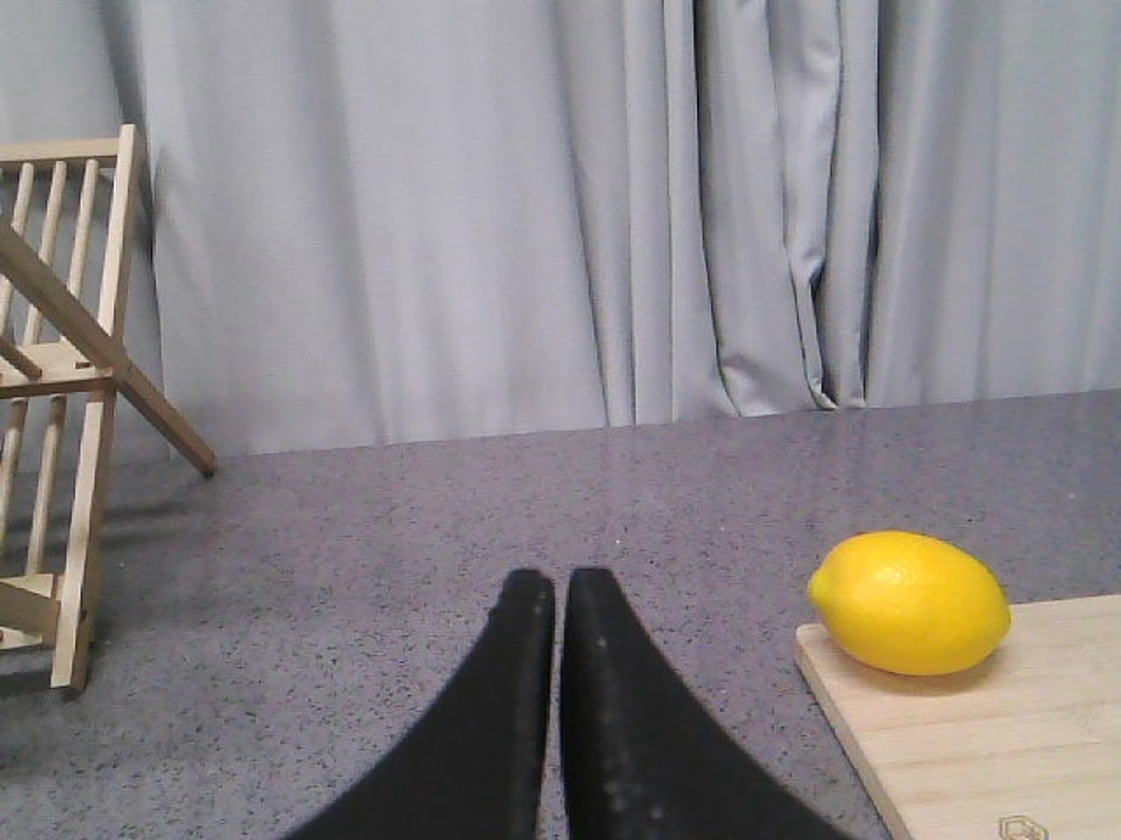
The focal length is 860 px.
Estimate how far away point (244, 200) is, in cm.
66.9
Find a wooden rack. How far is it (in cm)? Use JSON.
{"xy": [48, 608], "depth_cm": 44.7}
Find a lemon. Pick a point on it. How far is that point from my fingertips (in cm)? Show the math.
Where the fingertips would meet: at (558, 630), depth ~ 11.6 cm
Lemon: at (913, 604), depth ~ 37.7 cm
Forward = object depth - fingertip depth = 37.7 - 11.6 = 26.1 cm
Right of the fingertips ~ 15.3 cm
Down from the fingertips ~ 6.2 cm
Straight-line distance = sqrt(forward**2 + right**2 + down**2) = sqrt(26.1**2 + 15.3**2 + 6.2**2) = 30.9 cm
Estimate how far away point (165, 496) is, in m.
0.68
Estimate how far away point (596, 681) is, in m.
0.09
